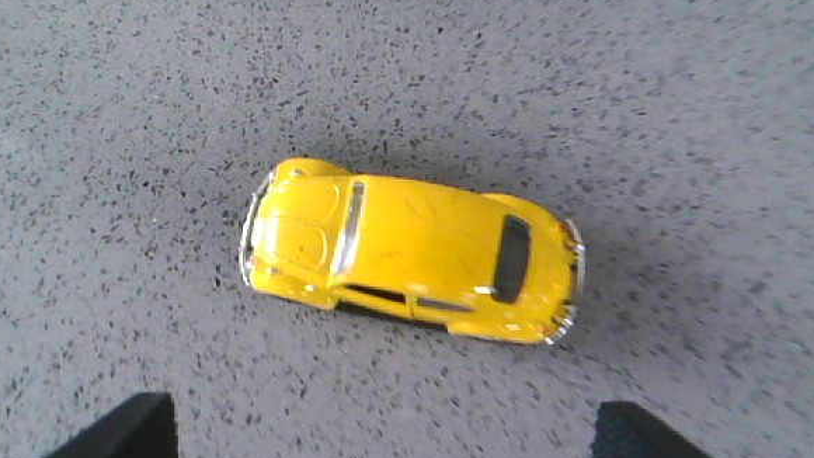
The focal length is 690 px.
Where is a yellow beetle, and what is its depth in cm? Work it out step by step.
Location: (477, 264)
Edge pixels: (401, 316), (426, 182)
Size in pixels = √((426 - 401)² + (316 - 182)²) = 136 px
Real size ≈ 4.2 cm
Distance from the camera = focal length · real size / size in pixels = 690 · 4.2 / 136 = 21.3 cm
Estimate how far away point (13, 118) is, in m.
0.265
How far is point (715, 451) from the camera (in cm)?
21.8
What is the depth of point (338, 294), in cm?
21.6
